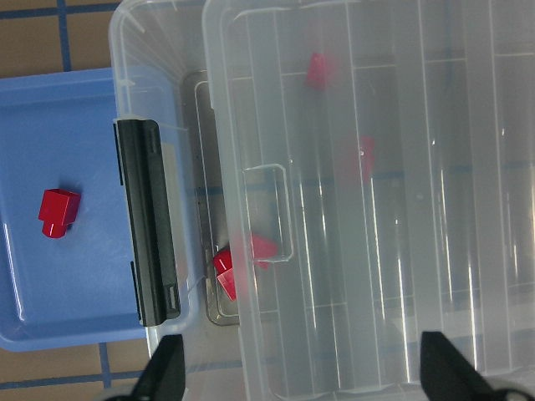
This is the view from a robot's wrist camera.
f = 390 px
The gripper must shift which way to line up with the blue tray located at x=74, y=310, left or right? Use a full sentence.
The side of the gripper that the blue tray is on is the left.
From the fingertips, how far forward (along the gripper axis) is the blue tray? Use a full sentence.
Projected onto the approach axis, the distance from the fingertips to the blue tray comes to 323 mm.
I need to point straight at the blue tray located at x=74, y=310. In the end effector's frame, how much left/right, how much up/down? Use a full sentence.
It's 265 mm to the left and 119 mm down in the gripper's frame.
